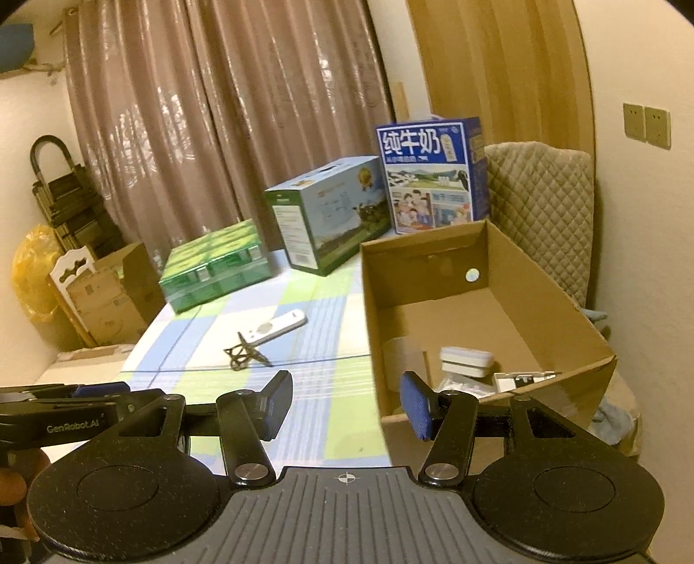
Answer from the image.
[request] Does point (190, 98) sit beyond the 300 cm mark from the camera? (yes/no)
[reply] No.
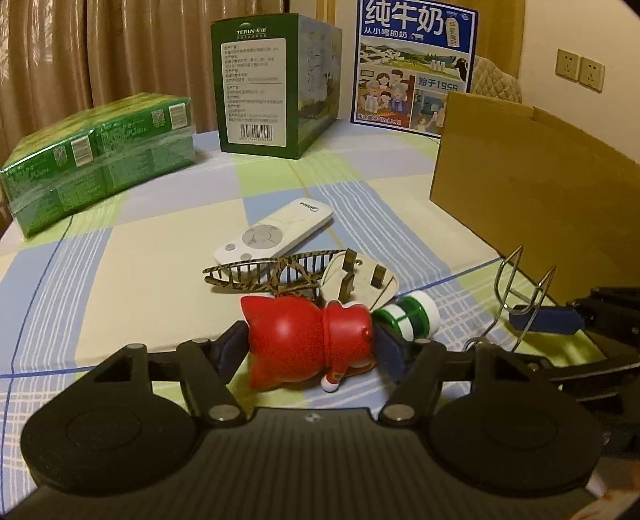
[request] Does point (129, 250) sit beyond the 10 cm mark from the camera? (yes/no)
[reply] Yes.
